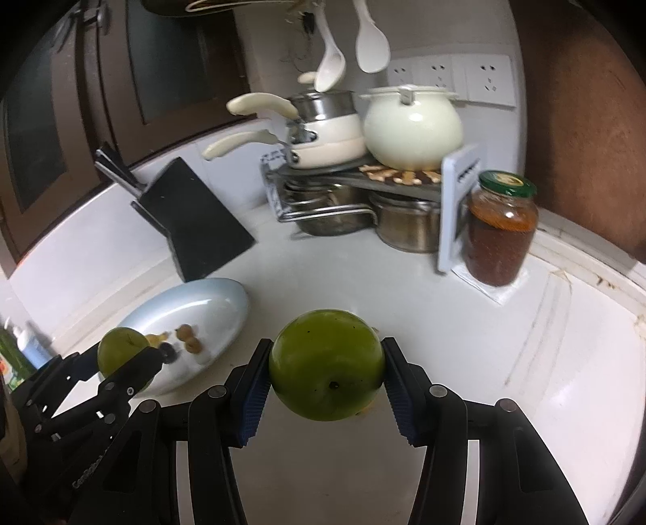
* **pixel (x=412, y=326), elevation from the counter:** 0 in
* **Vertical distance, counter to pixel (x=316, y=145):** 7 in
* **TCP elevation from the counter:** 5 in
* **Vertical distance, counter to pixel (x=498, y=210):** 5 in
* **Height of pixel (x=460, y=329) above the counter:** 0 in
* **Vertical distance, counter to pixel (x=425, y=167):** 6 in
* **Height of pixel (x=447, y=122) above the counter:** 8 in
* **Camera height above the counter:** 9 in
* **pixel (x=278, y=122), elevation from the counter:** 9 in
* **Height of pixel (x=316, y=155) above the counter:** 6 in
